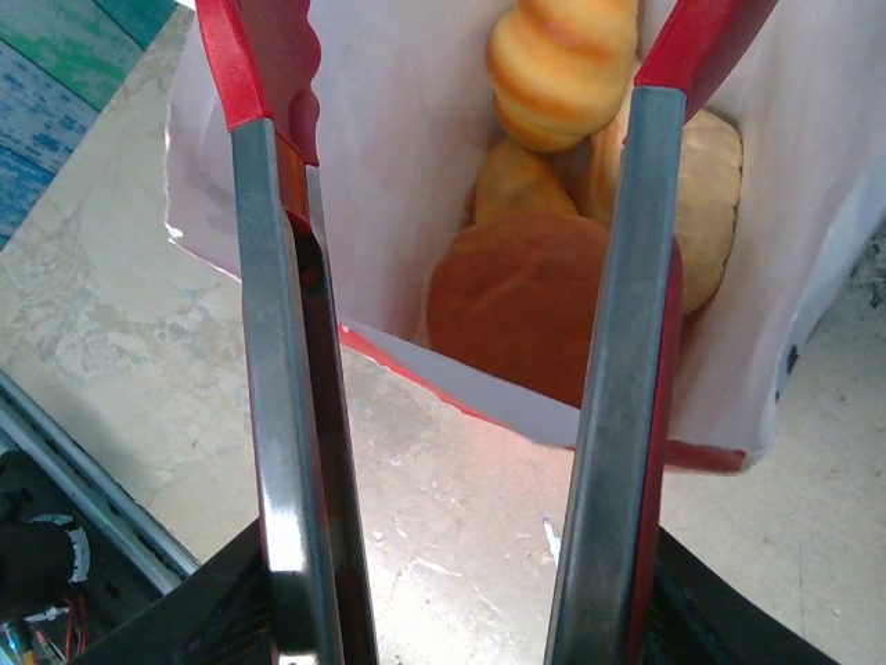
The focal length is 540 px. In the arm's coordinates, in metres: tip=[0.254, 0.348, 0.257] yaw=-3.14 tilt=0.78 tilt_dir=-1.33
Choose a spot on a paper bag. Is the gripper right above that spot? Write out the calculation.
Paper bag: at (402, 83)
Spot straight below the gripper: (547, 488)
Gap right in the picture ≈ -0.038 m
Gap up in the picture ≈ 0.159 m
Picture right, in the arm's axes = (cos(yaw), sin(yaw)) = (cos(-3.14), sin(-3.14)) = (-1.000, -0.002)
Picture up, in the arm's axes = (-sin(yaw), cos(yaw)) = (0.002, -1.000)
Move = gap right × picture right + gap up × picture up = -0.038 × (-1.000, -0.002) + 0.159 × (0.002, -1.000) = (0.038, -0.159) m
Goal = tip + move = (0.254, 0.348) + (0.038, -0.159) = (0.292, 0.189) m
Distance to move = √(0.038² + (-0.159)²) = 0.163 m
Lined up (within 0.02 m)? 0.163 ≥ 0.02, so no
